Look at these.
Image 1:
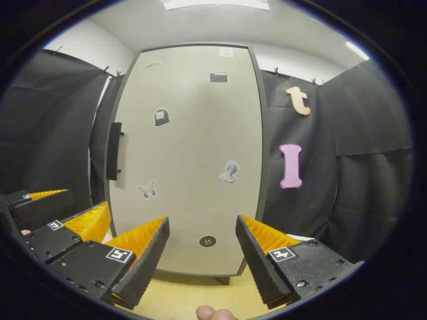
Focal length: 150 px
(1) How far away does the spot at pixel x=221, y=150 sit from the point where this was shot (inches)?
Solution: Approx. 11.2 inches.
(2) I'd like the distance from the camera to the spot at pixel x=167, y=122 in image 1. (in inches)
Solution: Approx. 11.2 inches.
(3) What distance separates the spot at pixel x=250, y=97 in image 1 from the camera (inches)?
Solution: Approx. 11.2 inches.
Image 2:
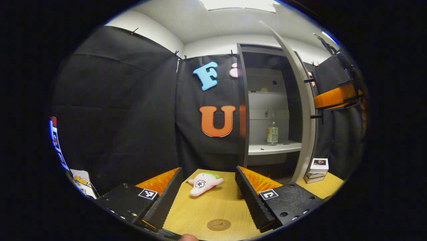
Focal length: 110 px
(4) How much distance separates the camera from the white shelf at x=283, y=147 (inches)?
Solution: Approx. 16.6 inches.
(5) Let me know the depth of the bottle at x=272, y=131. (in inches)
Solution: Approx. 19.9 inches.
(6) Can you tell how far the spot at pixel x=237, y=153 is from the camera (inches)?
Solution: Approx. 34.2 inches.
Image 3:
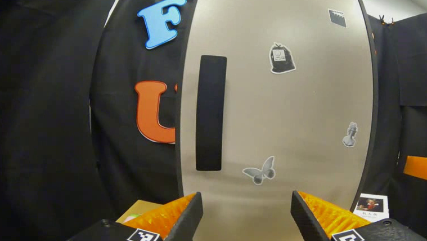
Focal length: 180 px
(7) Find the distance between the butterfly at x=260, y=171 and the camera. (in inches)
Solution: Approx. 8.4 inches.
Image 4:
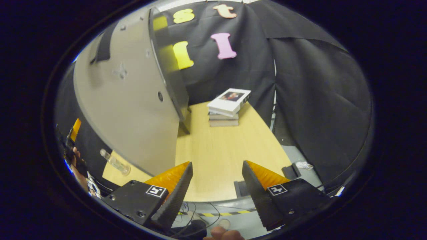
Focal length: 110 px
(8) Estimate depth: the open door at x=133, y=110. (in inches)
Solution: Approx. 6.6 inches.
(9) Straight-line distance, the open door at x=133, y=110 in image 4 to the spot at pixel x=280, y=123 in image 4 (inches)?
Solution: Approx. 48.7 inches.
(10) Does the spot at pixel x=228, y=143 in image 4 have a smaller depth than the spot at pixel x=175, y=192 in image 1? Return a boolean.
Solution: False
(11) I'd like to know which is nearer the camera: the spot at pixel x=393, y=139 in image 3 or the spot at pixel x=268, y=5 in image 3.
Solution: The spot at pixel x=268, y=5 in image 3.
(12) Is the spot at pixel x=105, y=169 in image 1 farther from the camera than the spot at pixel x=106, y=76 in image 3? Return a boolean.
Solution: False
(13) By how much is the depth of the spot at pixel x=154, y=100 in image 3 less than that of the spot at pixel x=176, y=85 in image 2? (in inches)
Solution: 12.0 inches.
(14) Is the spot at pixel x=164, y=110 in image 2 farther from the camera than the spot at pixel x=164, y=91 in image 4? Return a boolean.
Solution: True
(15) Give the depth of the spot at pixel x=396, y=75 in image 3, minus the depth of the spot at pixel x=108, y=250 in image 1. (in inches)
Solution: 28.2 inches.
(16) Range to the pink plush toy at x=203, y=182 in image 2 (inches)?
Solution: Approx. 20.5 inches.
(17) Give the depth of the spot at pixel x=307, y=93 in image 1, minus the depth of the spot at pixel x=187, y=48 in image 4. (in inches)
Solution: 9.0 inches.
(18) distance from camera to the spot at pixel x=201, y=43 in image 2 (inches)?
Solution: Approx. 64.5 inches.
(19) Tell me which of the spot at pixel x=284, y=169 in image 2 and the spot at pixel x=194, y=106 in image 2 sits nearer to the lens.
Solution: The spot at pixel x=284, y=169 in image 2.
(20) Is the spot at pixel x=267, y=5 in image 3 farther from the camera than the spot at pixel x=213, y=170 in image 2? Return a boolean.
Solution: False
